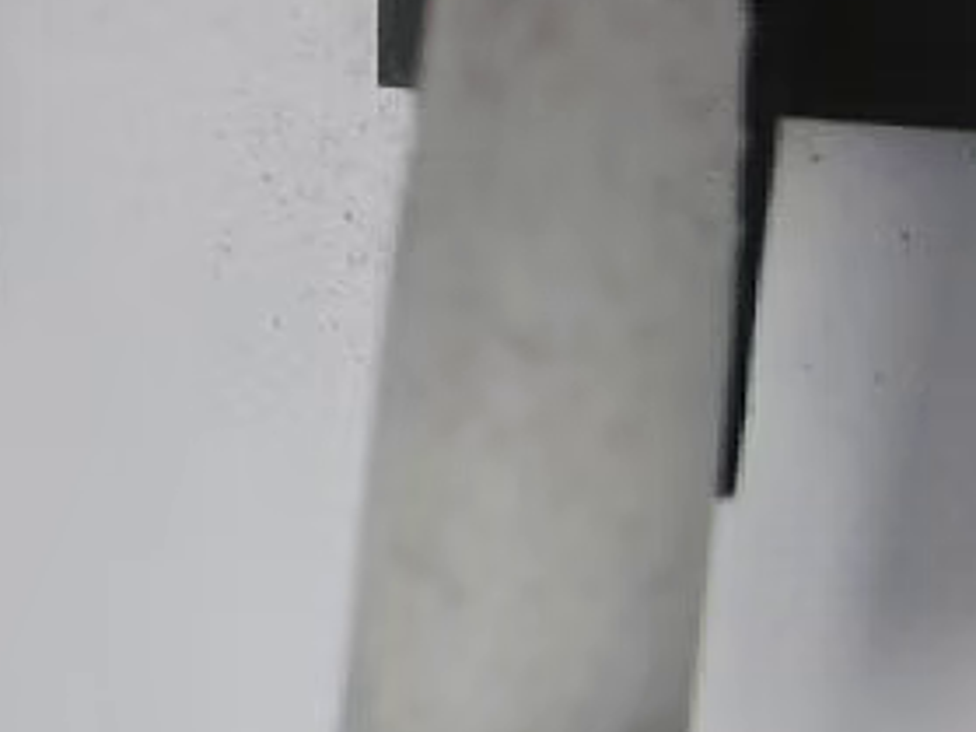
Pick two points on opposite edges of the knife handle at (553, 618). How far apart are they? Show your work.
Actual size ≈ 1.8 cm
Edge pixels: (357, 597), (694, 634)
Size in pixels = √((694 - 357)² + (634 - 597)²) = 339 px
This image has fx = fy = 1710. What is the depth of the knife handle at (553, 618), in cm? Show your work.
Distance = focal length × actual size / size in pixels = 1710 × 1.8 / 339 = 9.1 cm
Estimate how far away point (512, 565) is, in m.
0.086
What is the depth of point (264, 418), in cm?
23.2
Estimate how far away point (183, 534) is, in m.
0.242
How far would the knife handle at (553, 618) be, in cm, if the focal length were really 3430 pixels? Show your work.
Distance = focal length × actual size / size in pixels = 3430 × 1.8 / 339 = 18.2 cm
